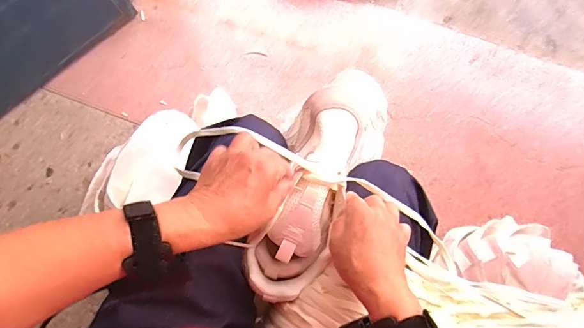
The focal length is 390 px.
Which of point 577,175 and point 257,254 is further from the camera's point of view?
point 577,175

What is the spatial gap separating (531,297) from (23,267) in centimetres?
70.3

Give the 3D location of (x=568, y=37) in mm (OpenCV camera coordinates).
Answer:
(704, -322, 1003)

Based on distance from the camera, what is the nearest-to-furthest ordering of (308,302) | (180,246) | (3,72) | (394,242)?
(180,246), (394,242), (308,302), (3,72)

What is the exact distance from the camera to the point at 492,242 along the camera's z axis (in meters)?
0.73

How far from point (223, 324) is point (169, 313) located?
5.8 centimetres

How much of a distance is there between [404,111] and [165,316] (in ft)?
2.38

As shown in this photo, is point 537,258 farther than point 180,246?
Yes

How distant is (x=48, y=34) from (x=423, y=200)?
2.786 ft

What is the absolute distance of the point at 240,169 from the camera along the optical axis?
34.5cm

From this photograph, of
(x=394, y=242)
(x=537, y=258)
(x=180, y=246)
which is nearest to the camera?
(x=180, y=246)

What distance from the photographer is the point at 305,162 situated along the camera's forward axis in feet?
1.39

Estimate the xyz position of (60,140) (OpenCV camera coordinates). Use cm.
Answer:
(-54.5, -5.5, 92.6)

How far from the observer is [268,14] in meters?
1.00

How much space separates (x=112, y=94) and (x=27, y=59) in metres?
0.18

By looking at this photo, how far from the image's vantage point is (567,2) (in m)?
1.02

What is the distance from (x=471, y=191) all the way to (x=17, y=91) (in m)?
1.07

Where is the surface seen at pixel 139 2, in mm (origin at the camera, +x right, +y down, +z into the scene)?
(-390, -413, 1009)

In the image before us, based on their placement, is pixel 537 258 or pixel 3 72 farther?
pixel 3 72

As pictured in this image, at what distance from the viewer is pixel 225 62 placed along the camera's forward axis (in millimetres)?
976

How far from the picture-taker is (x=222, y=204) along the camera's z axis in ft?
1.06

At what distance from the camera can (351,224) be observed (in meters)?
0.37

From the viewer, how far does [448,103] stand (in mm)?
938
